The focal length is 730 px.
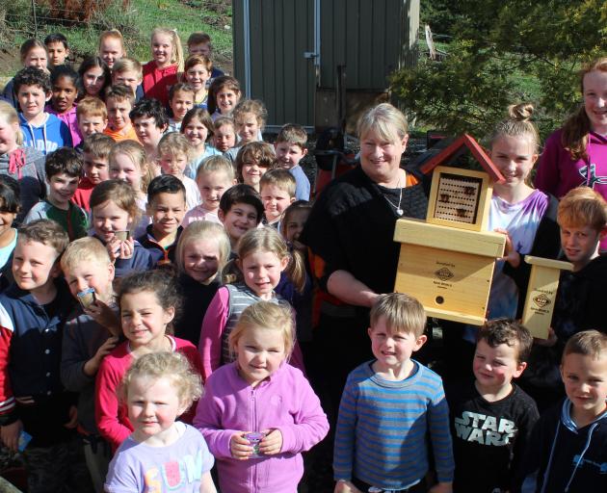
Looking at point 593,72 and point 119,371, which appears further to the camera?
point 593,72

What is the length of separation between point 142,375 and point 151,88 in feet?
17.1

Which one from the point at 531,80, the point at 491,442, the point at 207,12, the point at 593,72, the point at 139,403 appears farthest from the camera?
the point at 207,12

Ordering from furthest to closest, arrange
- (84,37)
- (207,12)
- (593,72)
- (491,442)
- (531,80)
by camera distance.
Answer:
(207,12), (84,37), (531,80), (593,72), (491,442)

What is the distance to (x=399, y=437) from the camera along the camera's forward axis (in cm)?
316

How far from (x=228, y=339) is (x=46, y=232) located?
1126mm

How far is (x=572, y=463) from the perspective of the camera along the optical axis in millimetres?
2945

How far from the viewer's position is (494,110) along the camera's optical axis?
7750 mm

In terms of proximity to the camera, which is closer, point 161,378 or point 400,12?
point 161,378

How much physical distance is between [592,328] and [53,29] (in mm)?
20773

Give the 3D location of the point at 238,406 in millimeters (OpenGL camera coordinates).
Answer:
(-277, -682, -3123)

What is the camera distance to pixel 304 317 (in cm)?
389

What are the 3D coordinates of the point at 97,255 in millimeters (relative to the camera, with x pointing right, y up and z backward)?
(-1021, -45, -3646)

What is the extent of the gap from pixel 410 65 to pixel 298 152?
774 centimetres

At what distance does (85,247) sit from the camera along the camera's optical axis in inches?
143

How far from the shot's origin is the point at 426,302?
3424mm

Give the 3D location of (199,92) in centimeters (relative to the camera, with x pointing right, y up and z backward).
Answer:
(-102, 151, -720)

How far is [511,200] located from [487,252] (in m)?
0.50

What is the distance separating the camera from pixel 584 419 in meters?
2.97

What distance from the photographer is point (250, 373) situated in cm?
312

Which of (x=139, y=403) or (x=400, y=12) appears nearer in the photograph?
(x=139, y=403)

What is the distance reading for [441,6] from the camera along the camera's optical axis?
19312mm

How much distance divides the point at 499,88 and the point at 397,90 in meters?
1.11
